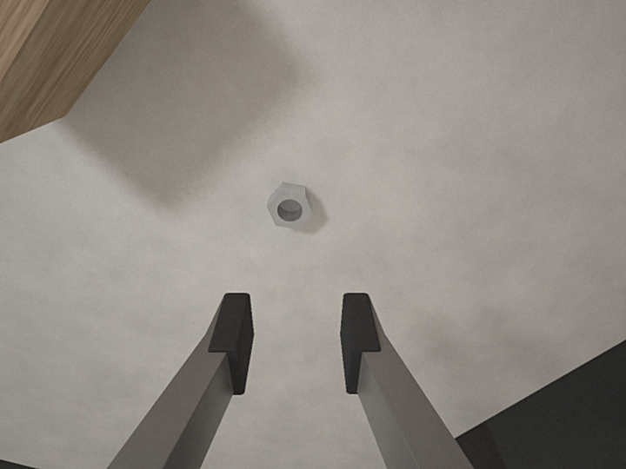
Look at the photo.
Comparing the spot at column 66, row 227 and the spot at column 581, row 27, the smaller distance from the camera belongs to the spot at column 581, row 27.
The range from the camera to the nut at column 285, row 215 is 0.229m.
Going straight from the nut at column 285, row 215 to the spot at column 221, row 92 covers 0.083m.
